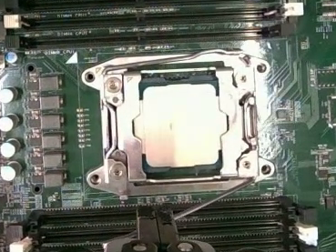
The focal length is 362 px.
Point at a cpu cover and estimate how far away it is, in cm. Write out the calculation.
Pixel: (121, 124)
Endpoints: (102, 129), (256, 117)
Size in the image = sqrt((256 - 102)^2 + (129 - 117)^2) = 154 px
True size ≈ 8.3 cm
Depth = focal length * true size / size in the image = 362 * 8.3 / 154 = 19.5 cm
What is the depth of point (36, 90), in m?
0.20
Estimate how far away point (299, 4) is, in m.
0.18
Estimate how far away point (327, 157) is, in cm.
19.9
